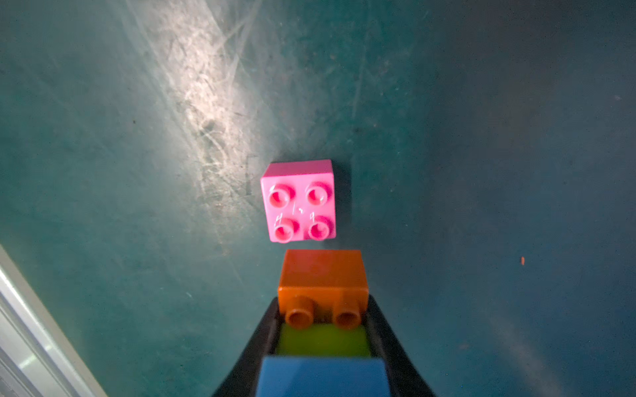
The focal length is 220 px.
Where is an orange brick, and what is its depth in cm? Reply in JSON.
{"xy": [322, 274], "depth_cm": 8.1}
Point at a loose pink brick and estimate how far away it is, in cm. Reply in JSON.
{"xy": [298, 201], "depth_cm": 9.9}
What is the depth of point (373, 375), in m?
0.057
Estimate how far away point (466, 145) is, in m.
0.111
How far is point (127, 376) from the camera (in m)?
0.174
